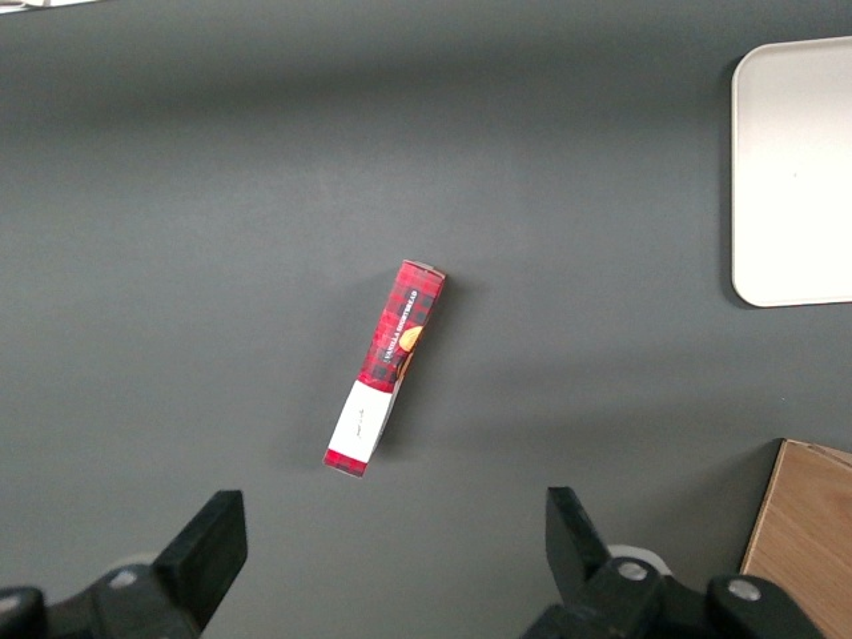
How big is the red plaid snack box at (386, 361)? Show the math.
True size ~ 21.9 cm
Edge pixels: (342, 471), (426, 265)
Size in the image = sqrt((426 - 342)**2 + (471 - 265)**2) = 222 px
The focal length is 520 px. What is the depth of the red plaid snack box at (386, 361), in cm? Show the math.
Distance = focal length * true size / size in the image = 520 * 21.9 / 222 = 51.3 cm
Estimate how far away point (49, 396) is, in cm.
57.7
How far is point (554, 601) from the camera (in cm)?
62.8
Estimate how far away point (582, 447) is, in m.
0.570
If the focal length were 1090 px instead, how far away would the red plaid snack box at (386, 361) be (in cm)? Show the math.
Distance = focal length * true size / size in the image = 1090 * 21.9 / 222 = 107.5 cm
